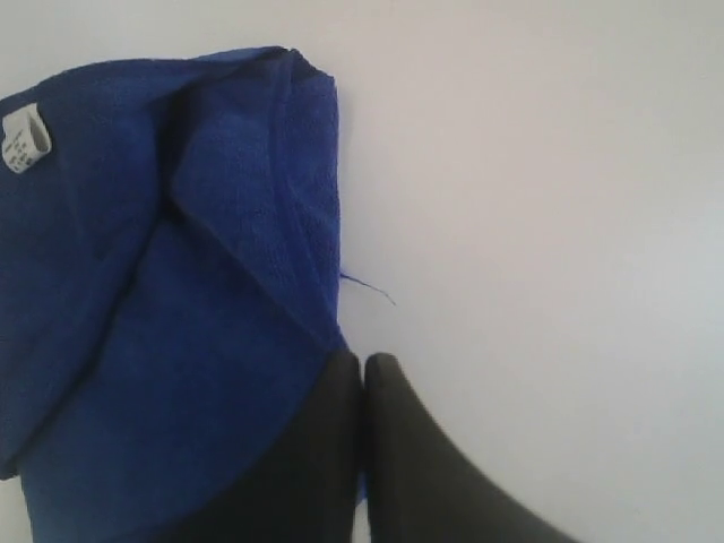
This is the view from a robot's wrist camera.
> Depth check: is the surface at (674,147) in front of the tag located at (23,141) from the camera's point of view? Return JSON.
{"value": false}
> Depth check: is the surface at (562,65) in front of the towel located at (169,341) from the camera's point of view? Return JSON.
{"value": false}
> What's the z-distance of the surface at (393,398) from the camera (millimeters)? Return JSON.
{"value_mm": 95}
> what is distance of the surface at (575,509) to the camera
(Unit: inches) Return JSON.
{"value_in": 9.0}
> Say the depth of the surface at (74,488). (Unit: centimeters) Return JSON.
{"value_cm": 20.6}
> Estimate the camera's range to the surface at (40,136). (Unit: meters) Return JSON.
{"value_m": 0.218}
